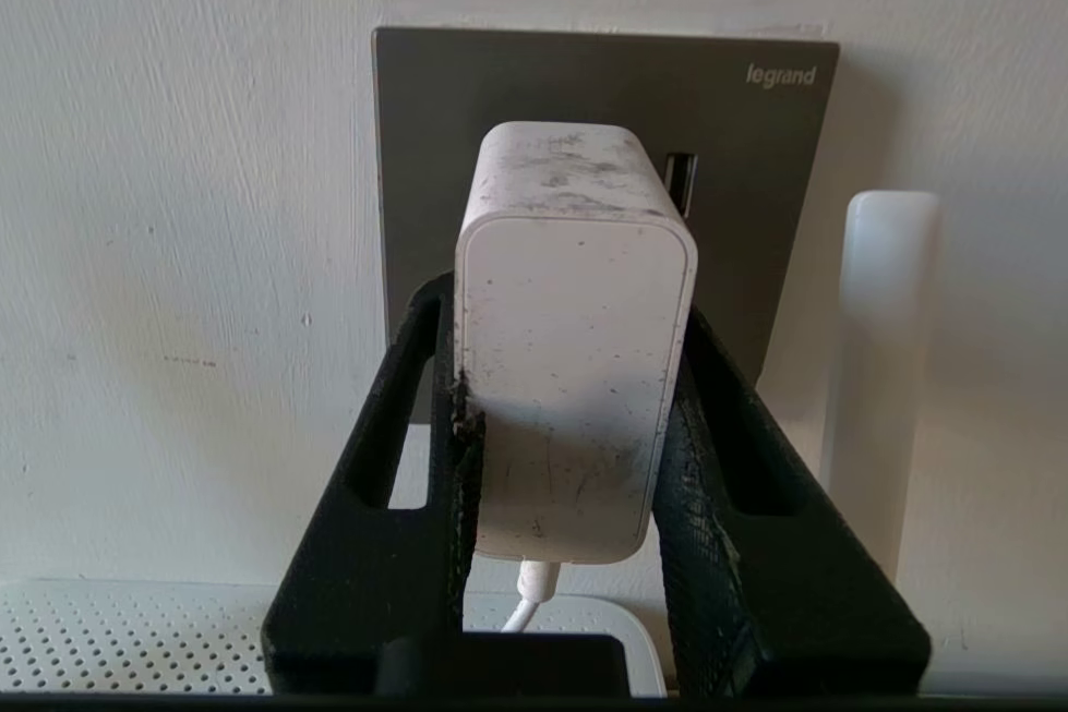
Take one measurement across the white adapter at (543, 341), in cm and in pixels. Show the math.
True span ≈ 2.9 cm
Edges: (455, 336), (679, 350)
Span in the image = √((679 - 455)² + (350 - 336)²) = 224 px
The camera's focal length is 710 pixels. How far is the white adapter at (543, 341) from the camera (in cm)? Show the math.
Depth = focal length × true span / span in the image = 710 × 2.9 / 224 = 9.2 cm
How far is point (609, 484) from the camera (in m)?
0.10
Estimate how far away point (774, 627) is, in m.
0.07
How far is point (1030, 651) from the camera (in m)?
0.23
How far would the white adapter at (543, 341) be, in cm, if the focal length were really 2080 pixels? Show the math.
Depth = focal length × true span / span in the image = 2080 × 2.9 / 224 = 26.9 cm
